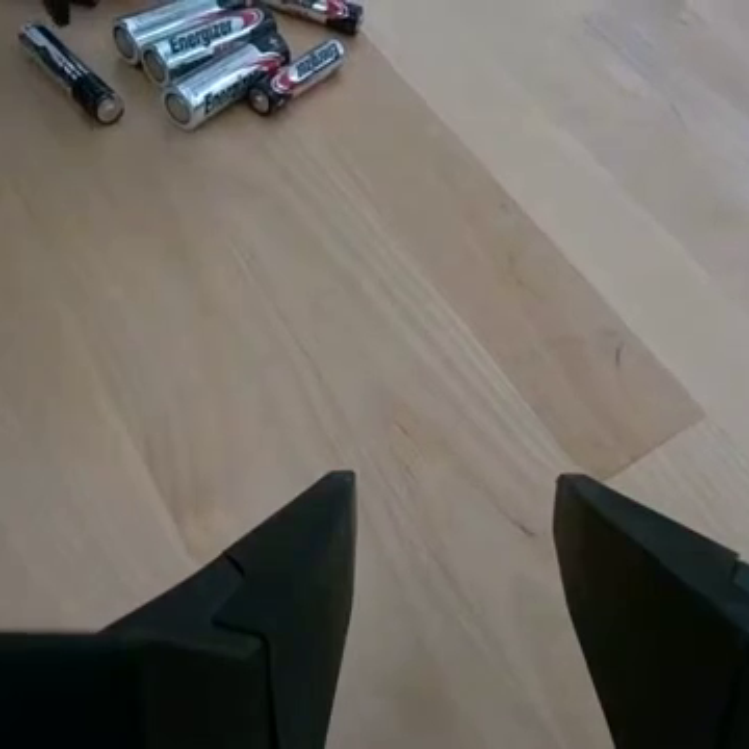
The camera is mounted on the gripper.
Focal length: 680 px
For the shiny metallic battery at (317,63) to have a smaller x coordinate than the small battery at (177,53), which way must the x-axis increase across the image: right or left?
left

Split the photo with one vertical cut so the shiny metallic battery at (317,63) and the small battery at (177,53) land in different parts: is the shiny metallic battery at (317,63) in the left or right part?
right

